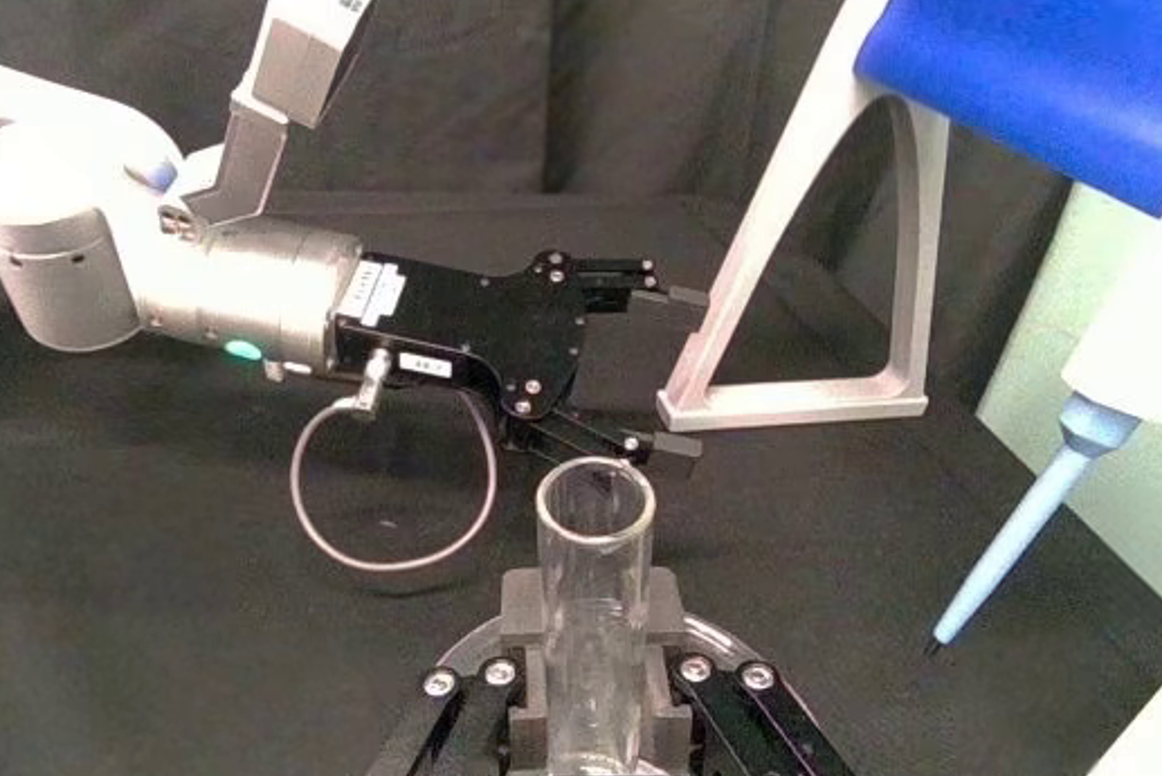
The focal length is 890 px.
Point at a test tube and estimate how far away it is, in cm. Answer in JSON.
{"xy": [596, 502], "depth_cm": 14.0}
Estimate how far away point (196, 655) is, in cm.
34.6
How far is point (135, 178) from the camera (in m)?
0.35
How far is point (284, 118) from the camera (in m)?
0.27
